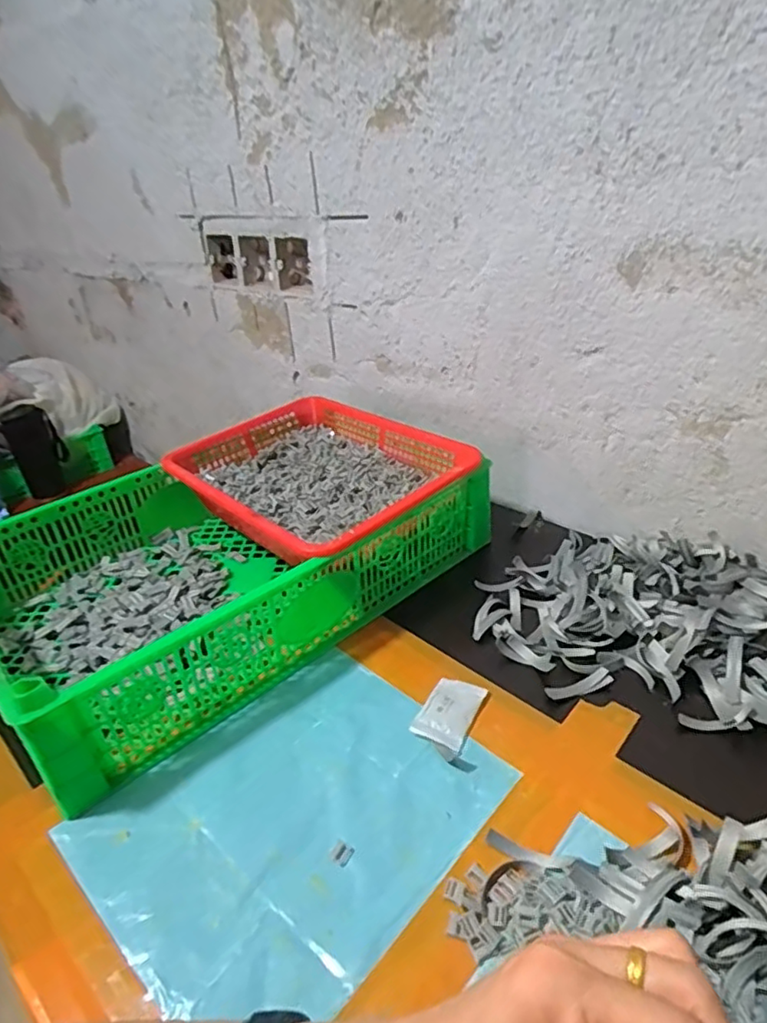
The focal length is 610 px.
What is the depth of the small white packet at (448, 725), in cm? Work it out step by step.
Endpoints: (482, 687), (447, 761)
Physical size ≈ 6.3 cm
Size in pixels = sqrt((482 - 447)^2 + (761 - 687)^2) = 82 px
Depth = focal length * physical size / size in pixels = 610 * 6.3 / 82 = 46.9 cm
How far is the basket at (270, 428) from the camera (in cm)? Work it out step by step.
Endpoints: (161, 466), (482, 456)
Physical size ≈ 35.0 cm
Size in pixels = sqrt((482 - 161)^2 + (466 - 456)^2) = 321 px
Depth = focal length * physical size / size in pixels = 610 * 35.0 / 321 = 66.5 cm
